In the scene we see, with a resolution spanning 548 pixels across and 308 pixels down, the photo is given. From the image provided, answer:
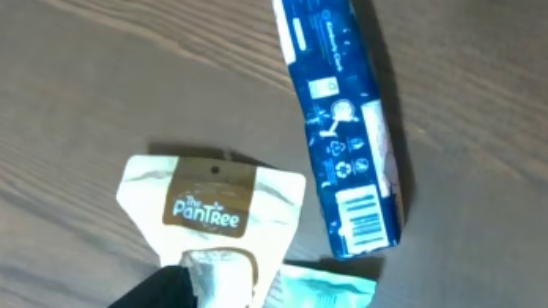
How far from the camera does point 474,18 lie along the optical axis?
43.8cm

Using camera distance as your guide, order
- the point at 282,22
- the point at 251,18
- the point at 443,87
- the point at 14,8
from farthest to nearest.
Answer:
the point at 14,8 → the point at 251,18 → the point at 443,87 → the point at 282,22

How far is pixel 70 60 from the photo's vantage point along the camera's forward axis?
523 mm

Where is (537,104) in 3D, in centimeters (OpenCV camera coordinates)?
(23.0, -4.3, 42.1)

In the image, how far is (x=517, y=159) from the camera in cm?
42.3

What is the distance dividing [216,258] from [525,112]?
0.29 m

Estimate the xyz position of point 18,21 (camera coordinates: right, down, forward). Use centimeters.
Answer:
(-25.8, -13.6, 53.9)

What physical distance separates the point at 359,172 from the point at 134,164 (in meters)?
0.20

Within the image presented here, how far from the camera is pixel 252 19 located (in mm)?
484

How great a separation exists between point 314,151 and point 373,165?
4.8cm

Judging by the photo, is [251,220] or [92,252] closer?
[251,220]

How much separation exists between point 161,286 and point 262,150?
1.282 feet

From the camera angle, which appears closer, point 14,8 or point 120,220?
point 120,220

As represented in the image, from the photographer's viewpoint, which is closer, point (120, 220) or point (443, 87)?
point (443, 87)

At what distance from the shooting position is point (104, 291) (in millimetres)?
499

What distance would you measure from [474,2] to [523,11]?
1.73 inches

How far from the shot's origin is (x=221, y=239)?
43.7 cm

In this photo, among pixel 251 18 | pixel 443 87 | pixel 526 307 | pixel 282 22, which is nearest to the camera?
pixel 526 307

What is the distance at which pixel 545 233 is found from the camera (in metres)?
0.41

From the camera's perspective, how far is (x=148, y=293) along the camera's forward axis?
0.270ft

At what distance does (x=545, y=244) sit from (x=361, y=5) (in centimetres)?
26.5

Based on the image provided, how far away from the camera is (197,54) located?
1.621 ft

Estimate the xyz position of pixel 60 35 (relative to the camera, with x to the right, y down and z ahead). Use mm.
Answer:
(-211, -120, 528)
